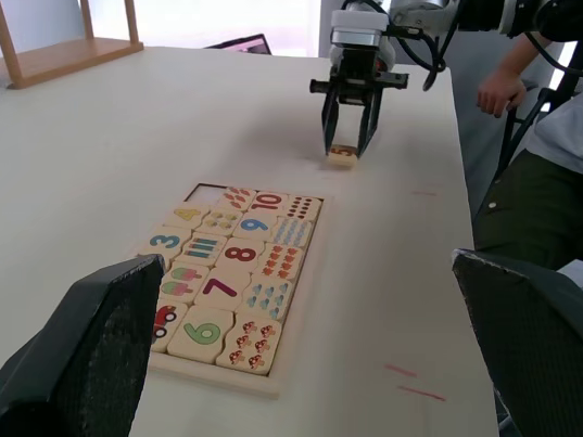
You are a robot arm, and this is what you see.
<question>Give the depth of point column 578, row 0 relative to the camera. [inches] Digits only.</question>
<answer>14</answer>
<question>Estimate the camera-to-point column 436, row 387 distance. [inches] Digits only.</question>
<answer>8</answer>
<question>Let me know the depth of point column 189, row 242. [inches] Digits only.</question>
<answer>12</answer>
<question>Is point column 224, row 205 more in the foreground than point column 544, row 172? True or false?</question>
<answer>true</answer>
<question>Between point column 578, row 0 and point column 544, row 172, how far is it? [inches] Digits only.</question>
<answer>24</answer>
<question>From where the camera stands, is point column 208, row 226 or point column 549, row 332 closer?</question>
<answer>point column 549, row 332</answer>
